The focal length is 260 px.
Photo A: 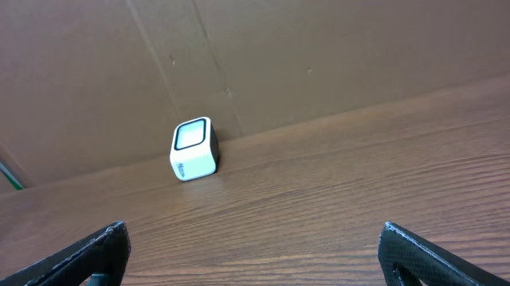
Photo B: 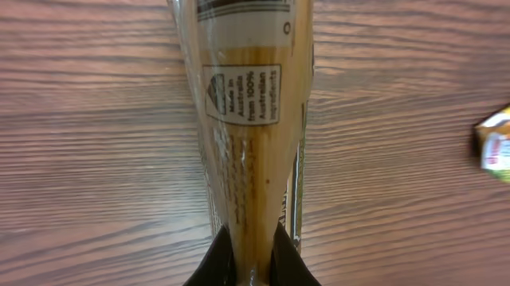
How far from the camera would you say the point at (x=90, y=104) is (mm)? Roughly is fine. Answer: Roughly 173 mm from the viewpoint.
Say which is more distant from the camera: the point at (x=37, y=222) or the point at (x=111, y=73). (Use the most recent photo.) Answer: The point at (x=37, y=222) is the more distant one.
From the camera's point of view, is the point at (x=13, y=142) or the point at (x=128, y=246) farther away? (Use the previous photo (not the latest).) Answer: I'd go with the point at (x=13, y=142).
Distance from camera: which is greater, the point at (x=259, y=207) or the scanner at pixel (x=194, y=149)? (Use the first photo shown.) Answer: Farther: the scanner at pixel (x=194, y=149)
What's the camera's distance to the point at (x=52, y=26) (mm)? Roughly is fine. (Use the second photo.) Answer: The camera is 157 mm from the point at (x=52, y=26).
